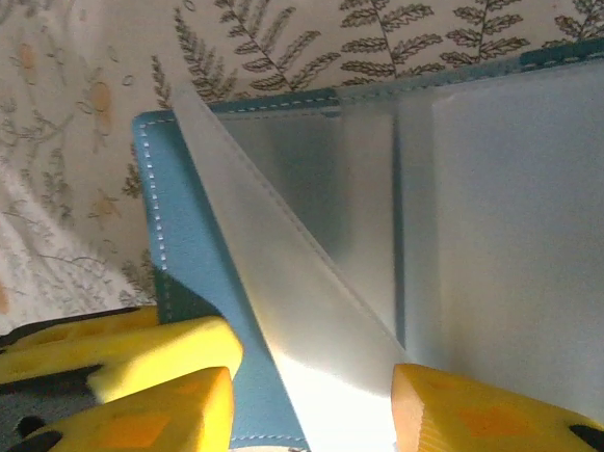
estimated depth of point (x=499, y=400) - 0.07 meters
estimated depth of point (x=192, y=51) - 0.13 meters
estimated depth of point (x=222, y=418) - 0.08 meters
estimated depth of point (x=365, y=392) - 0.10 meters
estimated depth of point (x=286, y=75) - 0.11 meters
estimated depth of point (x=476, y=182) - 0.09 meters
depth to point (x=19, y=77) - 0.19 meters
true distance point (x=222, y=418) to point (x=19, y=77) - 0.19 meters
